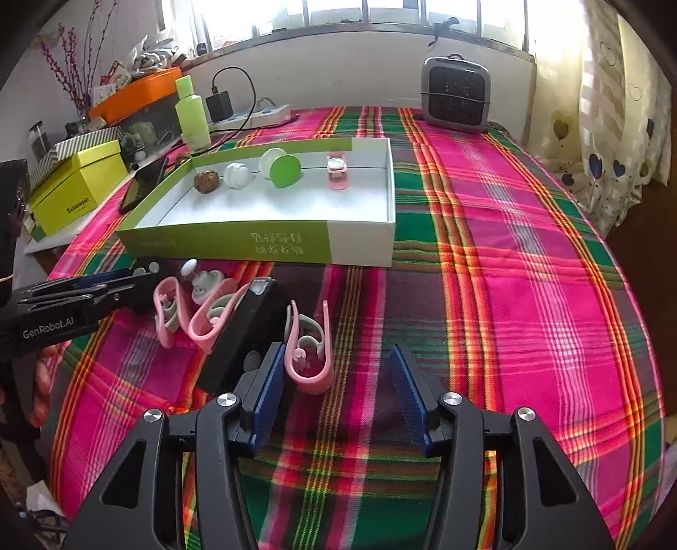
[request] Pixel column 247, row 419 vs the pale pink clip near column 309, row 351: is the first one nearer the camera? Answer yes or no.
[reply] Yes.
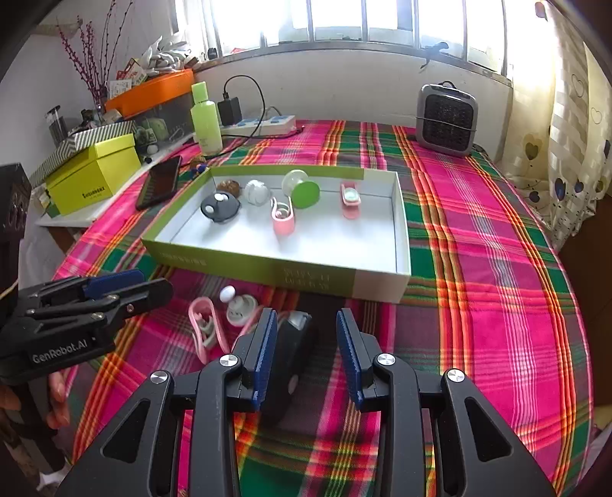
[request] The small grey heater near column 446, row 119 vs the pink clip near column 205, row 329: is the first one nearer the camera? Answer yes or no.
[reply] No.
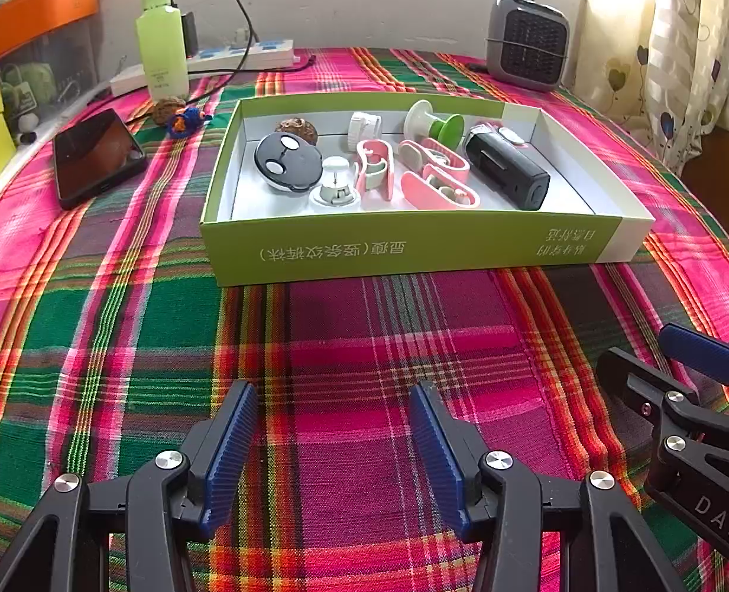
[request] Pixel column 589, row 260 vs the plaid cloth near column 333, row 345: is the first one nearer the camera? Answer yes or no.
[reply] No.
